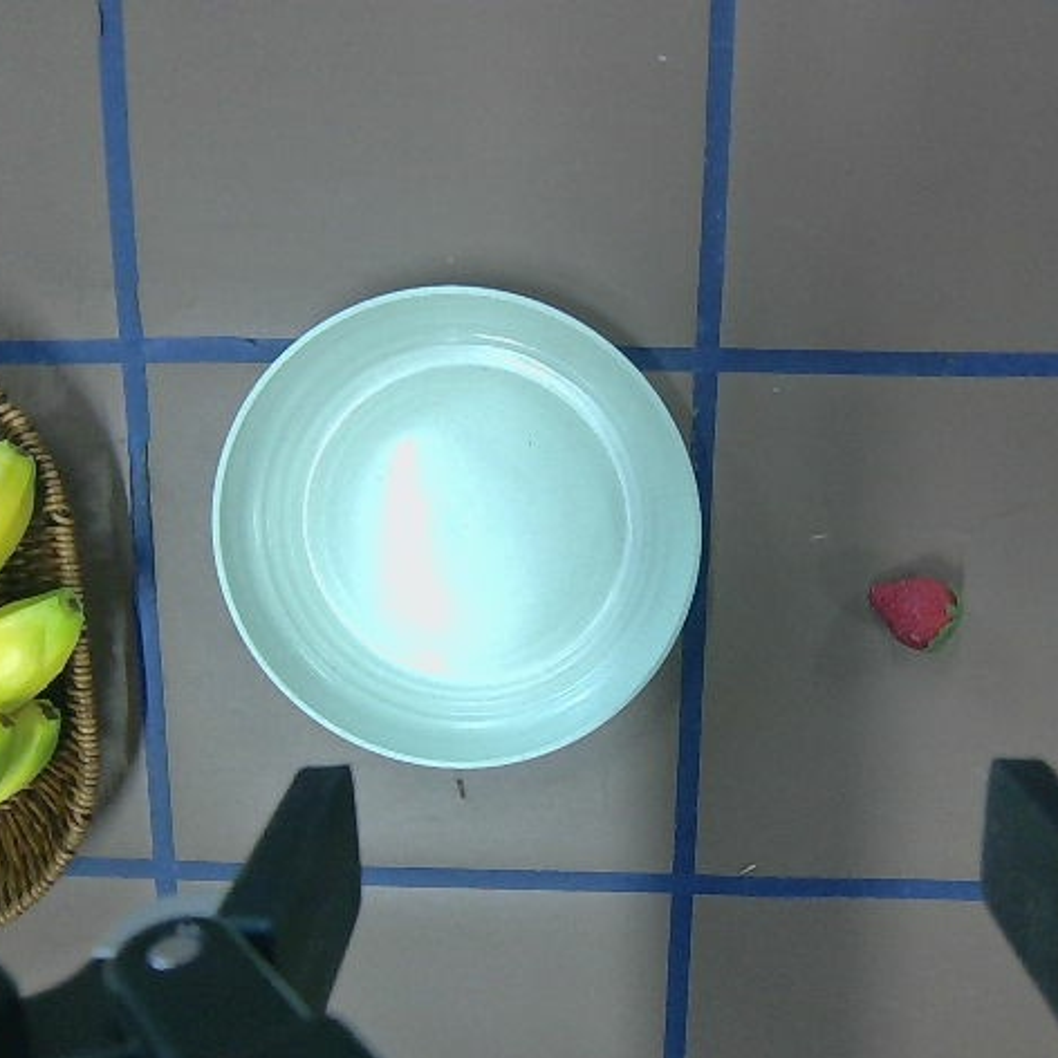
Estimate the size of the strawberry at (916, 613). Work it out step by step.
True size ~ 3.3 cm
Opposite edges: (877, 613), (958, 613)
Size in pixels = 958 - 877 = 81 px
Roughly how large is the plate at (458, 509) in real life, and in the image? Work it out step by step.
True size ~ 19.5 cm
Opposite edges: (214, 527), (698, 527)
Size in pixels = 698 - 214 = 484 px
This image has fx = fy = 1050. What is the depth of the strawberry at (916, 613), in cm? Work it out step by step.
Depth = focal length * true size / size in pixels = 1050 * 3.3 / 81 = 42.8 cm
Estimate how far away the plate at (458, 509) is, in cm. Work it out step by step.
Depth = focal length * true size / size in pixels = 1050 * 19.5 / 484 = 42.3 cm
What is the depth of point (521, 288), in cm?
42.5
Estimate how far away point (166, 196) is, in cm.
42.0
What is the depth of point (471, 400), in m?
0.429
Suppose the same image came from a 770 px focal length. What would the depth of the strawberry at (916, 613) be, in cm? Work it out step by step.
Depth = focal length * true size / size in pixels = 770 * 3.3 / 81 = 31.4 cm
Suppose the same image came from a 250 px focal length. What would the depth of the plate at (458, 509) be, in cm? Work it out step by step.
Depth = focal length * true size / size in pixels = 250 * 19.5 / 484 = 10.1 cm
